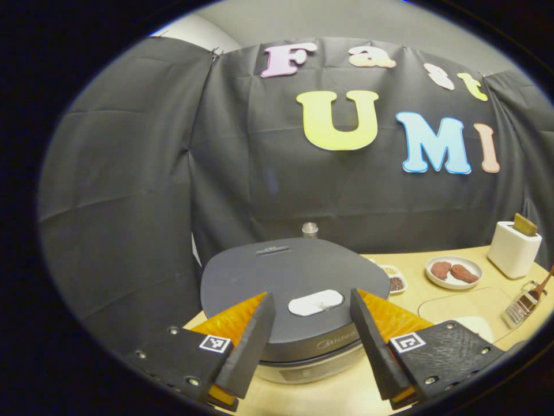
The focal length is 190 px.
the point at column 348, row 152 or the rice cooker located at column 294, row 289 nearer camera:
The rice cooker located at column 294, row 289.
larger camera distance the point at column 261, row 114 or the point at column 375, row 304:
The point at column 261, row 114.
closer: the point at column 338, row 136 or the point at column 194, row 92:
The point at column 338, row 136.
additional distance the point at column 307, row 199 beyond the point at column 307, row 317:
59.1 cm.
range the point at column 194, row 92 to the rice cooker located at column 294, row 289:
114.9 cm.
